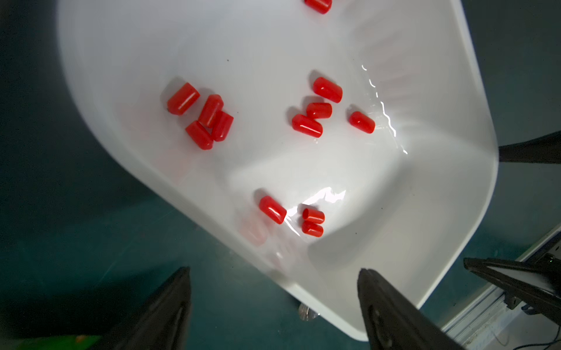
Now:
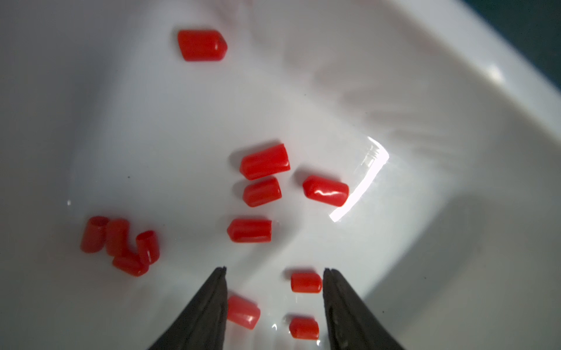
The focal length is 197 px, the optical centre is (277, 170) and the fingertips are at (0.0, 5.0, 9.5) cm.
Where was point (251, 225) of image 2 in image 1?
[310, 123]
